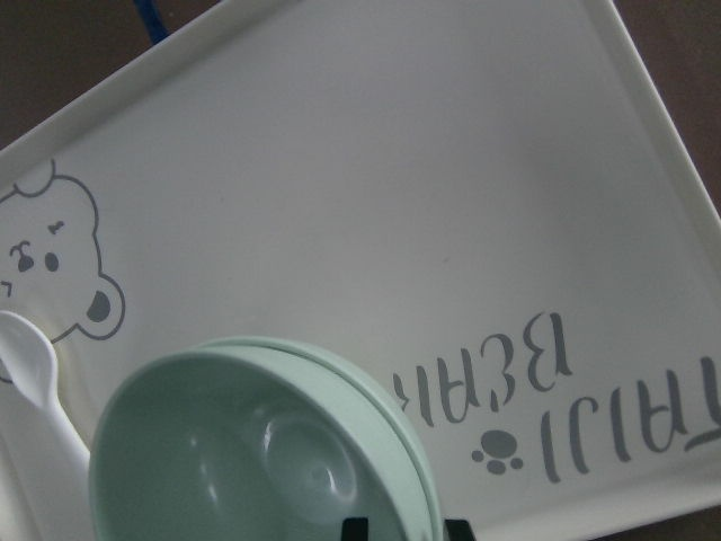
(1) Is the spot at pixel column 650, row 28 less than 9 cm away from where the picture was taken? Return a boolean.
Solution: False
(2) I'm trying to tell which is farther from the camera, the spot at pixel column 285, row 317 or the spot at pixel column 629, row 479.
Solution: spot at pixel column 285, row 317
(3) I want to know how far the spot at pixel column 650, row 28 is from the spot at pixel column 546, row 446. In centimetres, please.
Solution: 16.9
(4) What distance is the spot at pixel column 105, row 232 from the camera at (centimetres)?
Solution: 26.9
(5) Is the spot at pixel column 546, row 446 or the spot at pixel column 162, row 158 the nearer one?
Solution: spot at pixel column 546, row 446
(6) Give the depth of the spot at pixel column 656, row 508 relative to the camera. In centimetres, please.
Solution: 20.2
